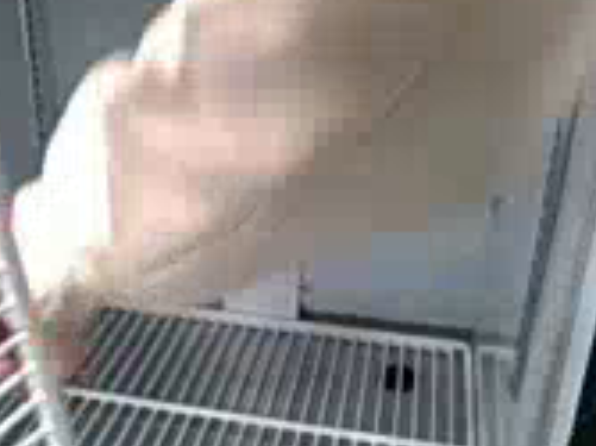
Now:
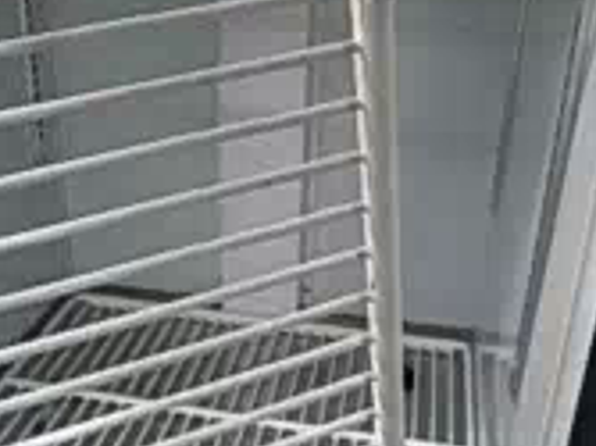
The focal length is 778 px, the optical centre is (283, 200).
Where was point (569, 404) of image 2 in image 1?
[571, 404]
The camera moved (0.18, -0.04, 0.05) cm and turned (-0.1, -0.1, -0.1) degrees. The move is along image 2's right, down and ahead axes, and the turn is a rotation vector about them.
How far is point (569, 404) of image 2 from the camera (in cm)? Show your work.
In image 1: (571, 404)
Lens distortion: small
Corrected for the turn = (571, 404) rotated by (0.1, 0.1, 0.1) degrees = (572, 403)
Disparity in x = 572 - 569 = 3 px, too small to triangulate
Depth ≈ 33.6 cm
